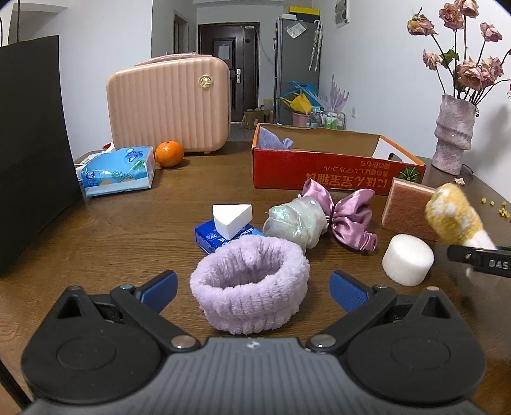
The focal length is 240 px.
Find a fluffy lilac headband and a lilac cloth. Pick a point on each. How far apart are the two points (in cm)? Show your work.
Fluffy lilac headband: at (249, 289), depth ≈ 16.2 cm
Lilac cloth: at (273, 140), depth ≈ 41.7 cm
Gap across the image ≈ 18.9 cm
Depth gap = 41.7 − 16.2 = 25.5 cm
Distance = √(gap across the image² + depth gap²) = √(18.9² + 25.5²) = 31.7 cm
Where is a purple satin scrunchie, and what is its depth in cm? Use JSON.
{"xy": [347, 214], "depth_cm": 26.5}
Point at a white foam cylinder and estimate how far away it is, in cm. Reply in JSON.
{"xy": [407, 263], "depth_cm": 20.7}
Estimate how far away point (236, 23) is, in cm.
355.5
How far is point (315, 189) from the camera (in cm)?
28.4
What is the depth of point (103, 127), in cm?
247.4
